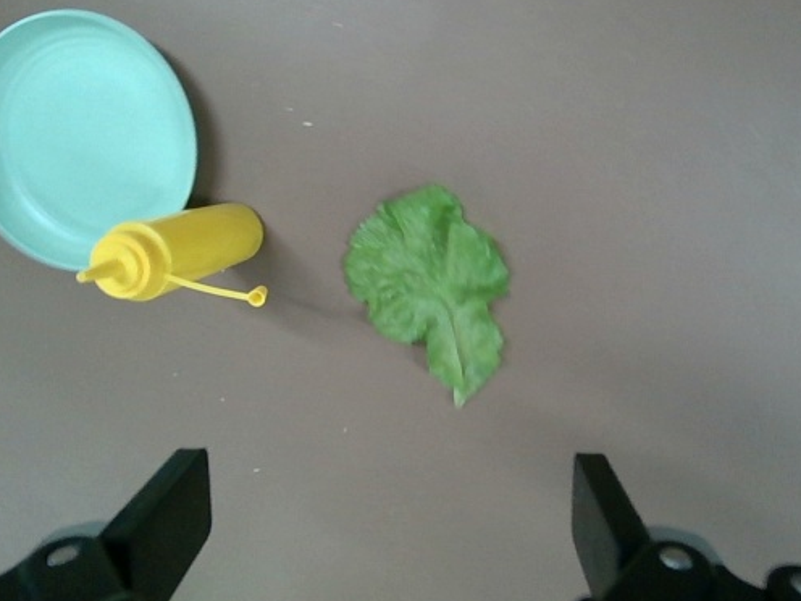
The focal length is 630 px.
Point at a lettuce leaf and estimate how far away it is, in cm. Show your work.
Location: (425, 270)
Endpoints: (370, 218), (501, 349)
Size in pixels = √((501 − 370)² + (349 − 218)²) = 185 px
Actual size ≈ 14.2 cm
Distance = focal length × actual size / size in pixels = 630 × 14.2 / 185 = 48.4 cm
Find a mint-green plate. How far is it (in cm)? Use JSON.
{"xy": [76, 144], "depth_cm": 50.0}
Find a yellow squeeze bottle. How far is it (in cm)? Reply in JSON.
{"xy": [152, 257], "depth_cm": 35.2}
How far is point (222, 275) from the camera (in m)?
0.504
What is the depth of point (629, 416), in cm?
48.2
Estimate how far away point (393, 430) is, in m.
0.509
